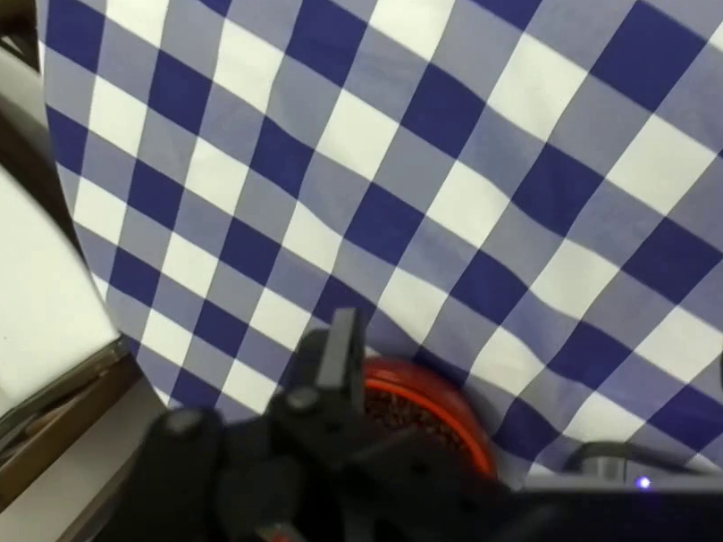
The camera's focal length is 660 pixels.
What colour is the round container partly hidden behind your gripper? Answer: Red
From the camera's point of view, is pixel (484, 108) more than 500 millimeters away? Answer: No
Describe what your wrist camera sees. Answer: A blue and white checked cloth covers most of the view, with a red round container holding small dark brown pieces resting on it. A dark gripper blocks part of the bottom of the view, and a small light glows at the lower right. White and brown surfaces are visible beyond the cloth's edge on the left.
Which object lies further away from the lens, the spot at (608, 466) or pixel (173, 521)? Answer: That's the spot at (608, 466).
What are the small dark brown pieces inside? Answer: A red round container
